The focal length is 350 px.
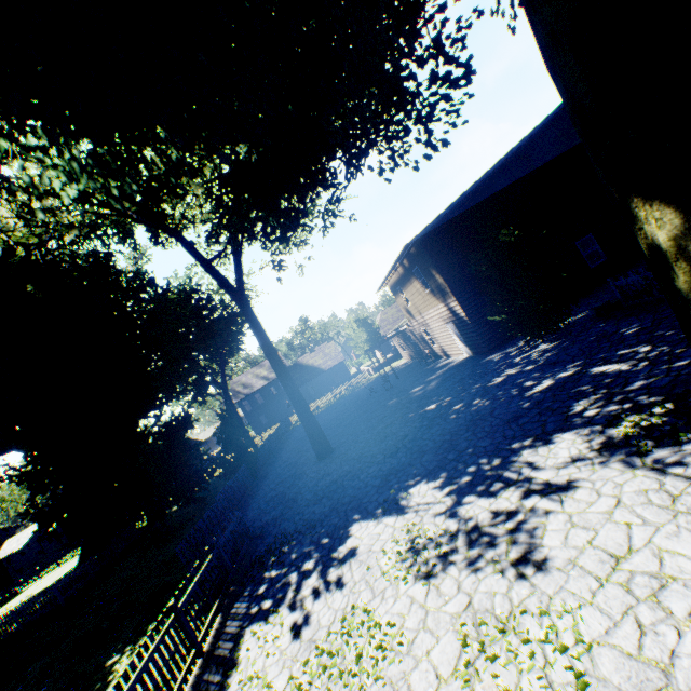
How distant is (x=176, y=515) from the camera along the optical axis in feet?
93.7

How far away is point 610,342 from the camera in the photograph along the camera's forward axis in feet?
33.4

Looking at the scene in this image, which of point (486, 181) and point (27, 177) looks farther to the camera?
point (486, 181)

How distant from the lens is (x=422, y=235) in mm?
17844

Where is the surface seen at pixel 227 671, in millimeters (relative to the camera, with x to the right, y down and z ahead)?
(-2115, 5822, 6180)

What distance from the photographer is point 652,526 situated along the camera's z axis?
13.8 ft

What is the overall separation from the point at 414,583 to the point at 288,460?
1708 cm

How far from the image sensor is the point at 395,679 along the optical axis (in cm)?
424

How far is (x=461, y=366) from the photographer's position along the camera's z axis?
1872cm

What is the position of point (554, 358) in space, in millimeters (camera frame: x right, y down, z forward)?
(7025, 454, 11617)

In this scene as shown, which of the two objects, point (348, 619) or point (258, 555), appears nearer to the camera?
point (348, 619)

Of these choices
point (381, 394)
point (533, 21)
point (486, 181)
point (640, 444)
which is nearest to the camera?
point (533, 21)

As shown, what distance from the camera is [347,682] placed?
458 cm

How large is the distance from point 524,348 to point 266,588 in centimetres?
1310

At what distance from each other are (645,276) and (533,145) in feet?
37.6

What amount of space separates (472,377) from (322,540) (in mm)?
9706

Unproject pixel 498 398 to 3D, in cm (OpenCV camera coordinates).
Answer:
(492, 172, 1112)

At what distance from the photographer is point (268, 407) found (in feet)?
204

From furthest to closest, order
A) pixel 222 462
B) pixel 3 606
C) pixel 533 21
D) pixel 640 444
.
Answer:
pixel 3 606, pixel 222 462, pixel 640 444, pixel 533 21

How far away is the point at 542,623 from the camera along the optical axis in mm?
3879

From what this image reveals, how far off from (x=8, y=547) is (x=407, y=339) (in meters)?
69.7

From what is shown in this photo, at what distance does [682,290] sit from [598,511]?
3897 millimetres
